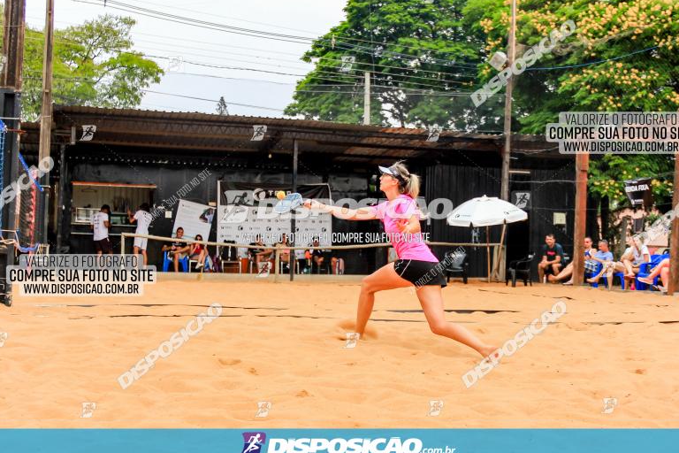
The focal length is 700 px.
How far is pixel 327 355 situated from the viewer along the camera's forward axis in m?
5.72

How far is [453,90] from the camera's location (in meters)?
32.4

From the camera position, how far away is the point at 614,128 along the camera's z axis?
18.6 m

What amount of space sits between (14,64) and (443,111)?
1898 cm

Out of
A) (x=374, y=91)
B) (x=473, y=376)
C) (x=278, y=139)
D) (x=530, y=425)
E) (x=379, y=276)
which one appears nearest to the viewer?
(x=530, y=425)

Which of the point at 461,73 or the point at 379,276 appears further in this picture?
the point at 461,73

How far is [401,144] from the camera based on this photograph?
19601 mm

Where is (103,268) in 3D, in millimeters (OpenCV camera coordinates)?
(-4274, 762, 12726)

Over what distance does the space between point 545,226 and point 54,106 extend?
1425cm

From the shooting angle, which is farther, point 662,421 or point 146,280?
point 146,280

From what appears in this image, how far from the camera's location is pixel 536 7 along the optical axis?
26.3m

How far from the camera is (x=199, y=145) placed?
792 inches

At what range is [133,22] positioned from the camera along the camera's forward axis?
36.1 metres

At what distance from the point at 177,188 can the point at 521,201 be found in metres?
10.6

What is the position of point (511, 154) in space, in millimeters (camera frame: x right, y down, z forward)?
(5268, -2208, 21347)

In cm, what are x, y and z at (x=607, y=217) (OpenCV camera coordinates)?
(910, -32, 2360)

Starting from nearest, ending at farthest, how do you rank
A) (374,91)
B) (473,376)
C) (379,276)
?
(473,376) < (379,276) < (374,91)

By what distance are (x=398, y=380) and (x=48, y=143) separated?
13162mm

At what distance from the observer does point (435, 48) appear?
31791 millimetres

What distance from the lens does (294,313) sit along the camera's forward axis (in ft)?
28.1

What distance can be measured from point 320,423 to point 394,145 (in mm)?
16155

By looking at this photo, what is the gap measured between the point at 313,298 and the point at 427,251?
569 centimetres

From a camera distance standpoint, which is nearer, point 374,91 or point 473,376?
point 473,376
